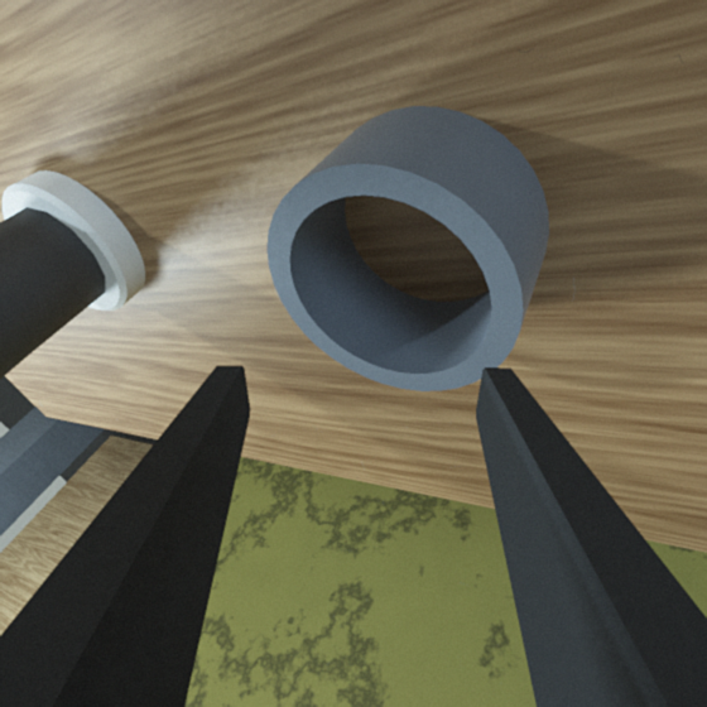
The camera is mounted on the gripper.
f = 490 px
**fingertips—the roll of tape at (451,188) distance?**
6.3 cm

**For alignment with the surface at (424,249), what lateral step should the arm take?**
2.6 cm right

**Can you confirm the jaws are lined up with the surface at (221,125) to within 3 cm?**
no

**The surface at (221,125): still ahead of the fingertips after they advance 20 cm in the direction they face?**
no

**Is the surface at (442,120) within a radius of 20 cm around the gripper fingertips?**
yes

